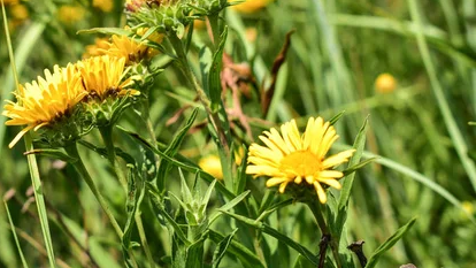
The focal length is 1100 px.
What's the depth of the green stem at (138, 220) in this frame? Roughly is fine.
Approximately 0.34 m.

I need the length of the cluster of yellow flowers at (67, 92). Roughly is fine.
My estimate is 0.04 m.

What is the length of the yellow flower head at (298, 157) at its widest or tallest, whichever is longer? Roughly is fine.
I'd say 0.03 m.

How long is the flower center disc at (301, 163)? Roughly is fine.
About 0.01 m.

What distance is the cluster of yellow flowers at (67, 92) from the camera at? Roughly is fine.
Around 0.34 m.

